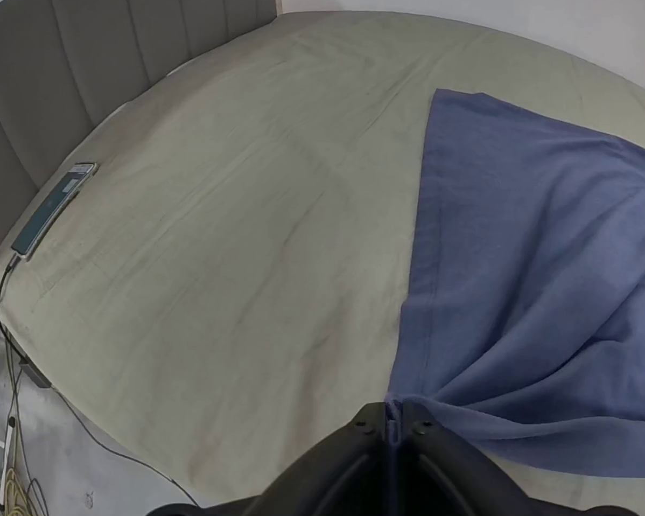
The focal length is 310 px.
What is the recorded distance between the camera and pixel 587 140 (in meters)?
0.270

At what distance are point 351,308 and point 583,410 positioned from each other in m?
0.155

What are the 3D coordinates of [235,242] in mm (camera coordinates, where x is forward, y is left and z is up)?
(235, 68, 12)

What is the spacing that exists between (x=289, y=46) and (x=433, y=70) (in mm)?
320

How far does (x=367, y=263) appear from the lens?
20.8cm

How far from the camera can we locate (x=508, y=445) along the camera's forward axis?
113mm

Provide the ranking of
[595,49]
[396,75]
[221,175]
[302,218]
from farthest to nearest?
[595,49], [396,75], [221,175], [302,218]

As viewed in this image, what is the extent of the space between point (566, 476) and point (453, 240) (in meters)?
0.180

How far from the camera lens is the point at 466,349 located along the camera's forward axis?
154 mm

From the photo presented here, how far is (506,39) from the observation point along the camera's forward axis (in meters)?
0.612

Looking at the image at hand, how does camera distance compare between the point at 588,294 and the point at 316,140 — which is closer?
the point at 588,294

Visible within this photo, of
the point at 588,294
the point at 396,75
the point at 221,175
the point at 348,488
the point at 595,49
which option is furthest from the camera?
the point at 595,49

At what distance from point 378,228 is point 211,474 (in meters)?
0.198

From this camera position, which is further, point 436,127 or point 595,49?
point 595,49

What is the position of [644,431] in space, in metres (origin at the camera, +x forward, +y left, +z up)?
(0.085, -0.178, -0.102)

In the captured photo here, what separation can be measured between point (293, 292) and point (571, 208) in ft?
0.827

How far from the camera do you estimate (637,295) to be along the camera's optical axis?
0.457 feet

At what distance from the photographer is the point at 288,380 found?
166 mm

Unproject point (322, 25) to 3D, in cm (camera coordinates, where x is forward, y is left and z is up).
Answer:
(67.6, 3.6, 61.8)

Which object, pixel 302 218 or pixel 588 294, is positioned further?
pixel 302 218

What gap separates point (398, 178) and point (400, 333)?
146 millimetres

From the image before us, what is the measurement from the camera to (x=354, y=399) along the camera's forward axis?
154 millimetres

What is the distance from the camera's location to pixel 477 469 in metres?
0.055
